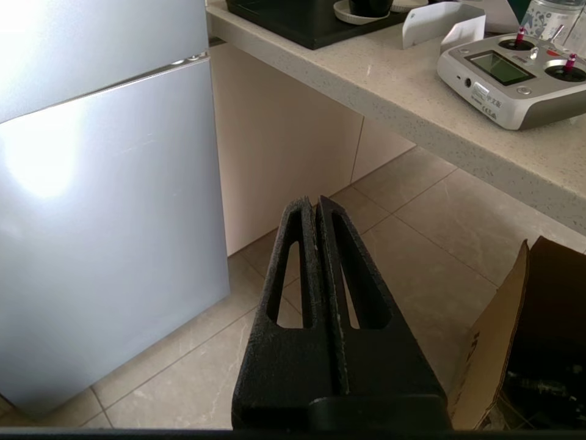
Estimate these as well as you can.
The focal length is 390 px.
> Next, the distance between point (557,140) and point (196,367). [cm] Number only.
101.9
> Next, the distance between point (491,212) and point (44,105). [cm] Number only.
157.0
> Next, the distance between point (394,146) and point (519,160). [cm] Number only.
118.1
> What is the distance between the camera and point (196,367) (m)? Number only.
1.122
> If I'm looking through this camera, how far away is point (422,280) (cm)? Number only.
139.1
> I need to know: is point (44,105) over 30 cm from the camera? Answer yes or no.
Yes.
